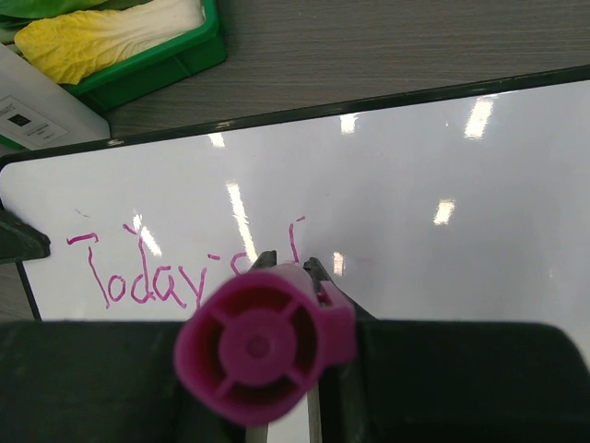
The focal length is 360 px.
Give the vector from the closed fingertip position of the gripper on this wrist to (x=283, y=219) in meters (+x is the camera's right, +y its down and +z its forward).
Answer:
(-0.004, -0.019, 0.040)

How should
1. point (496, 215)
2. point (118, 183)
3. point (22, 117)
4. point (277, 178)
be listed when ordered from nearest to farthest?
point (496, 215) → point (277, 178) → point (118, 183) → point (22, 117)

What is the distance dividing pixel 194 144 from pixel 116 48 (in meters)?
0.307

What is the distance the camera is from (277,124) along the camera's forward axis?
0.177m

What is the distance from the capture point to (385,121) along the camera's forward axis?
16.4 centimetres

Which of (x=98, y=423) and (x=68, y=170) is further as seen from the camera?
(x=68, y=170)

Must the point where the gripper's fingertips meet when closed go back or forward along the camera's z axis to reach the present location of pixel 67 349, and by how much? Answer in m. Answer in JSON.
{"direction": "back", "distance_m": 0.116}

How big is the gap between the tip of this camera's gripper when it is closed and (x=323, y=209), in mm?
44

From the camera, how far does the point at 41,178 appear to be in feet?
0.743

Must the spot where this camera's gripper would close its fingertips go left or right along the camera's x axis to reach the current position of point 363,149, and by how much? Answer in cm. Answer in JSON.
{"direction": "right", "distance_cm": 3.4}

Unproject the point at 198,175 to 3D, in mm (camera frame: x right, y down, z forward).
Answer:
(-53, -25, 196)

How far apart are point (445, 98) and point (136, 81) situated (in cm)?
40.3

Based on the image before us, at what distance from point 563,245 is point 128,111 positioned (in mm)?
487

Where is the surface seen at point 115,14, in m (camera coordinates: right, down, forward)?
(-0.206, -0.236, 0.408)

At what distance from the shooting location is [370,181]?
172 millimetres

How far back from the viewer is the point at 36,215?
0.237m

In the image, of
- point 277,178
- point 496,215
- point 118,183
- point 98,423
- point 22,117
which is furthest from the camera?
point 22,117

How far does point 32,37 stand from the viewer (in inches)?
15.13

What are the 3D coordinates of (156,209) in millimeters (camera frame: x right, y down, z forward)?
(-81, -7, 208)

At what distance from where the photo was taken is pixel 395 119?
0.533 feet

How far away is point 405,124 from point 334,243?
6.6cm

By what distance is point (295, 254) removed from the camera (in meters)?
0.192

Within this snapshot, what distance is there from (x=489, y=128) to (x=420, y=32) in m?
0.294

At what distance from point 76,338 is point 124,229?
0.203m

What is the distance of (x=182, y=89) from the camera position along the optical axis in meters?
0.458

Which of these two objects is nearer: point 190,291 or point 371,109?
point 371,109

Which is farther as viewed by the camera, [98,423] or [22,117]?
[22,117]
